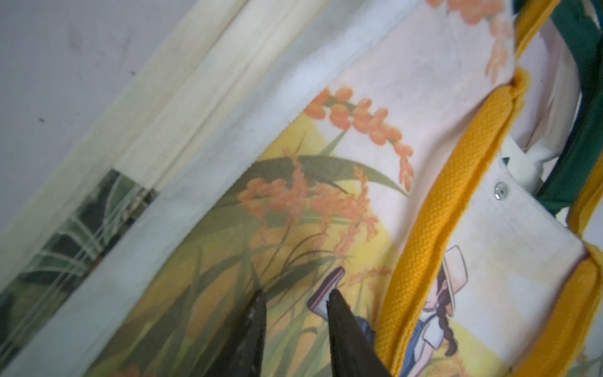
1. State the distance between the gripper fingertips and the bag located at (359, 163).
approx. 6.7 centimeters
